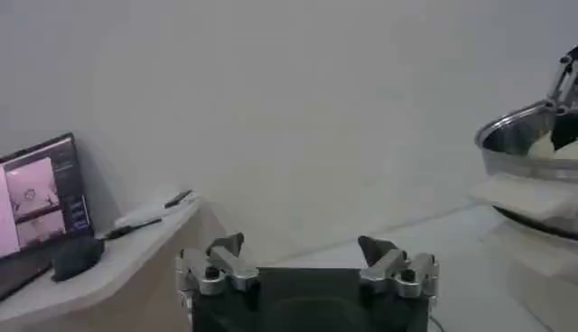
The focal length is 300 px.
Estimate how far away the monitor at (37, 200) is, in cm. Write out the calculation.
Actual size: about 22.5 cm
Endpoints: (27, 149), (46, 242)
Apparent size = sqrt((46 - 27)^2 + (242 - 149)^2) = 95 px
Distance from the camera = focal length * actual size / apparent size = 300 * 22.5 / 95 = 71.1 cm
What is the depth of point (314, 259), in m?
0.67
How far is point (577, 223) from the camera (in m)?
0.24
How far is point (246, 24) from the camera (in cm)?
60.5
